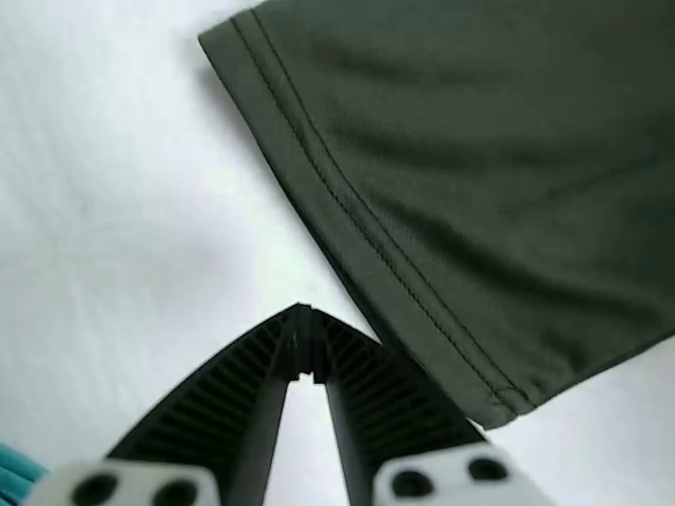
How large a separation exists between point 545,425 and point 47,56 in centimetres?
22.2

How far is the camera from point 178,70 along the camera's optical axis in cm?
16.2

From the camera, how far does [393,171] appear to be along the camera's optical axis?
0.16m

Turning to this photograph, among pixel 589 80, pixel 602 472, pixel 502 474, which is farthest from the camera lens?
pixel 602 472

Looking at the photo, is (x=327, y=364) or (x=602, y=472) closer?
(x=327, y=364)

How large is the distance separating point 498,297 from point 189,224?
11.3 centimetres

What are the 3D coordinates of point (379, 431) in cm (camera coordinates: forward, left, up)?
(8.7, -0.8, -3.3)

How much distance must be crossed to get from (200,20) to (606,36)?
5.15 inches

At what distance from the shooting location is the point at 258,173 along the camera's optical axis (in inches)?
6.59

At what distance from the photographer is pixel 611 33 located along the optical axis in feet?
0.49

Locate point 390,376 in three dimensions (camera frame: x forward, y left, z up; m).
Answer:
(0.103, -0.011, -0.027)

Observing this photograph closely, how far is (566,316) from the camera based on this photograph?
166mm

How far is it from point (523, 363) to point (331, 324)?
84 millimetres

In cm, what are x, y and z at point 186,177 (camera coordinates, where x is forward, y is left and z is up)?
(17.0, 5.4, 2.7)

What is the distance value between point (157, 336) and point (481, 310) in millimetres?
121

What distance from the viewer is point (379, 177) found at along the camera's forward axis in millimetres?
161

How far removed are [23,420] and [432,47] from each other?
212 millimetres

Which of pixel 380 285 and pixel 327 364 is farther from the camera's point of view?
pixel 380 285

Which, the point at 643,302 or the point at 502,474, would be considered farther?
the point at 643,302

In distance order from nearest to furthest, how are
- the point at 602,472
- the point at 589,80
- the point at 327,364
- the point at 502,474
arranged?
the point at 502,474 < the point at 327,364 < the point at 589,80 < the point at 602,472

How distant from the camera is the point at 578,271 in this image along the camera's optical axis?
0.533 feet

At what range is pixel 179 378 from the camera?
0.19m

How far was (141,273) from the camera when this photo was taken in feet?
0.58
